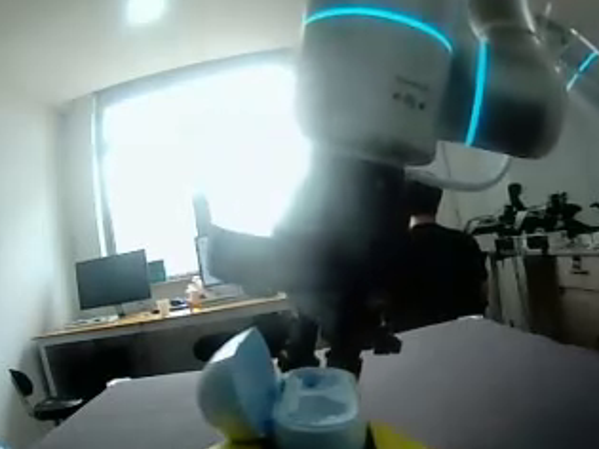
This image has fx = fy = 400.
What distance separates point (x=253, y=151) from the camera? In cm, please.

Estimated at 275.9 centimetres.

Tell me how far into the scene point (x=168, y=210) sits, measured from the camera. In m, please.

About 2.731 metres from the camera.

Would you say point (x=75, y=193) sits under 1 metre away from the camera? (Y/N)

N.

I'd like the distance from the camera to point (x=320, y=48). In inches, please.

About 8.3 inches.

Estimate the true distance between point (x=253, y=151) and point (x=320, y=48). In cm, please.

Looks like 260.2 centimetres.

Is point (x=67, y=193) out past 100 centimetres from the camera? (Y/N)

Y.

